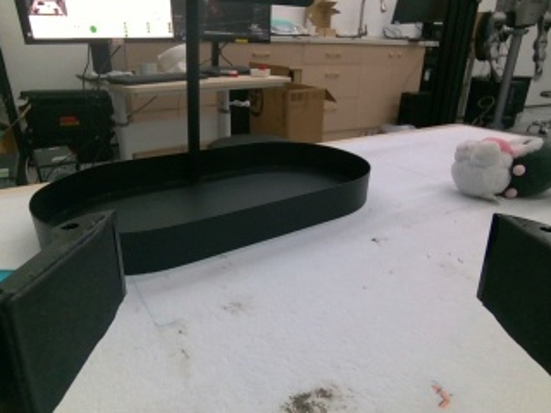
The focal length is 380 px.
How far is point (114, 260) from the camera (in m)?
0.090
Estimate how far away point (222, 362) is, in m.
0.173
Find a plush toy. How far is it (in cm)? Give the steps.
Pixel: (513, 167)
Opposite edges: (532, 138), (535, 193)
Span in pixels = sqrt((535 - 532)**2 + (193 - 138)**2) = 55 px
Physical span ~ 5.3 cm
Distance from the camera = focal length * physical span / span in pixels = 380 * 5.3 / 55 = 36.6 cm
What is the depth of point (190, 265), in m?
0.248
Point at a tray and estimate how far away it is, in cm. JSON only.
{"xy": [200, 205], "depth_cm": 33.9}
